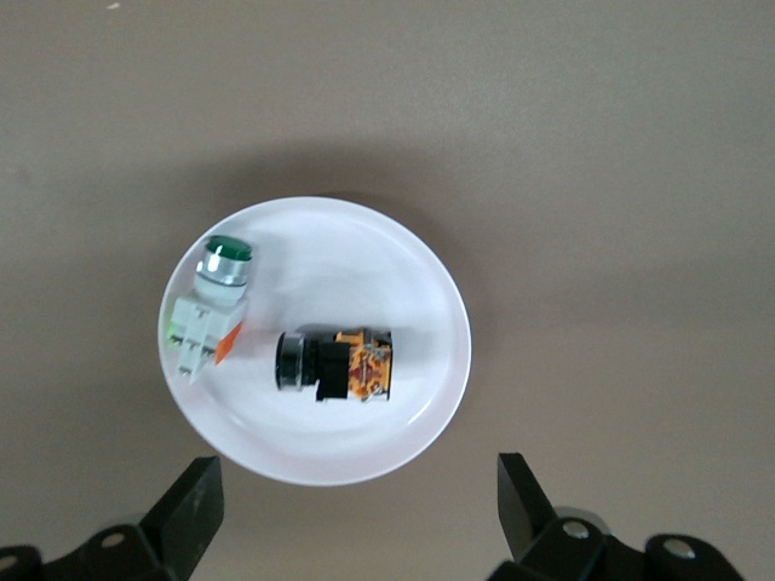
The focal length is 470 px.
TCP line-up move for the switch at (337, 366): Left: 1.9 centimetres and up: 0.5 centimetres
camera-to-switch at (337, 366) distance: 27.0 centimetres
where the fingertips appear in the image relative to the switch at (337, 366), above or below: Below
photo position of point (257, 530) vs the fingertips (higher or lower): Lower
